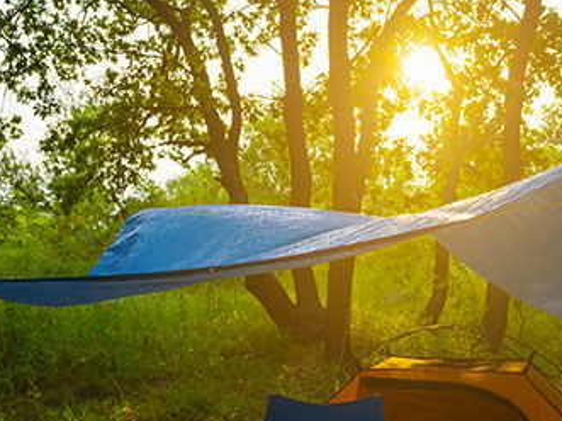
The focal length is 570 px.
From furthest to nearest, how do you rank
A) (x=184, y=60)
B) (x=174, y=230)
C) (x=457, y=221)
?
(x=184, y=60) > (x=174, y=230) > (x=457, y=221)

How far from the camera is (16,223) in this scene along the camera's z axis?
13.4m

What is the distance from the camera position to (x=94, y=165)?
904 cm

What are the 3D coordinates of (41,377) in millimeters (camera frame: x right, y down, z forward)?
(-2721, 1949, 6785)

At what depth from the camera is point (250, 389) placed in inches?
251

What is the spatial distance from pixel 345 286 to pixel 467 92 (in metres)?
4.00

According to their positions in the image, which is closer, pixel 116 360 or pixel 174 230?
pixel 174 230

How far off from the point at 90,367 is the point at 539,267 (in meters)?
5.54

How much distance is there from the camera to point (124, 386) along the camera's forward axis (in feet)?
21.8

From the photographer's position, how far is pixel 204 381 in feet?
22.0

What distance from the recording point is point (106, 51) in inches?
355

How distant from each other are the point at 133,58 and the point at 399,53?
4.07 meters

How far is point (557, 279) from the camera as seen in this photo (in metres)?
3.28

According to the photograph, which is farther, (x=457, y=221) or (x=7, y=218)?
(x=7, y=218)

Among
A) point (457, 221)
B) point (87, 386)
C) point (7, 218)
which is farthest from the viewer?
point (7, 218)

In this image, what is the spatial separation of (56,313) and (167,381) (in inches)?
89.4

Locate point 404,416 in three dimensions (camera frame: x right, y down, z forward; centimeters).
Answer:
(84, 140, 370)

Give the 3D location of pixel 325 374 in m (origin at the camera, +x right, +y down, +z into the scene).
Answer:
(0.55, 2.01, 6.83)

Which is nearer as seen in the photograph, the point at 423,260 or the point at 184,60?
the point at 184,60

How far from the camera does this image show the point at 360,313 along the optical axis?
894 cm

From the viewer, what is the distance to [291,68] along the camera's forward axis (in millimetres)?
7881

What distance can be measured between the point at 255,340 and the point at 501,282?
5.24m

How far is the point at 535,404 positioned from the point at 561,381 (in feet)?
10.6
